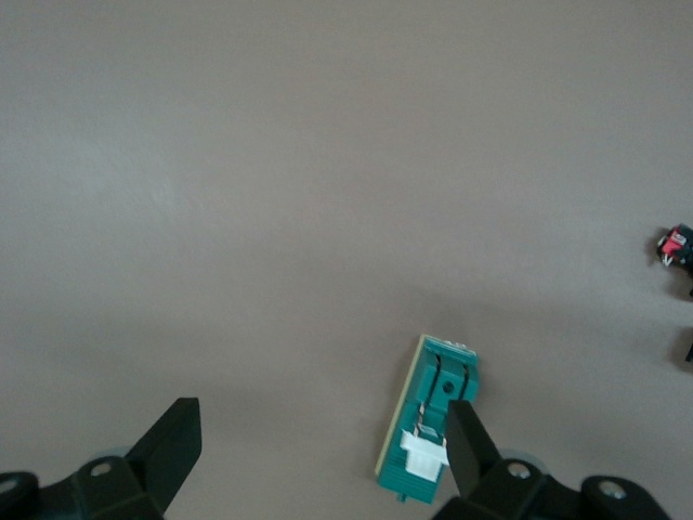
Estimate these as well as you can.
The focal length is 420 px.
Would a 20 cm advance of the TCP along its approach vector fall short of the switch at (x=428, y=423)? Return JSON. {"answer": false}
